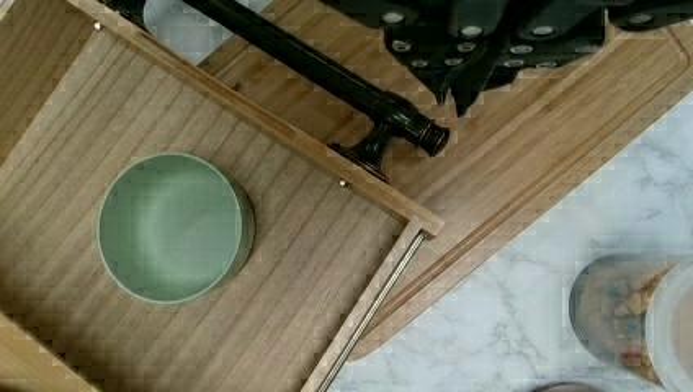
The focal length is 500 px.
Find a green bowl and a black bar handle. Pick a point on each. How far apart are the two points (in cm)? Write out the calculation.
Green bowl: pixel (172, 226), depth ≈ 42.7 cm
Black bar handle: pixel (327, 74), depth ≈ 37.7 cm
Gap across the image ≈ 17.8 cm
Depth gap = 42.7 - 37.7 = 5.0 cm
Straight-line distance = √(gap across the image² + depth gap²) = √(17.8² + 5.0²) = 18.5 cm
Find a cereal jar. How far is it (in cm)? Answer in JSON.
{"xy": [630, 319], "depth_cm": 31.0}
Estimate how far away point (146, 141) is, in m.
0.439
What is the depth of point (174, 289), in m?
0.405
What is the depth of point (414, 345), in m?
0.427
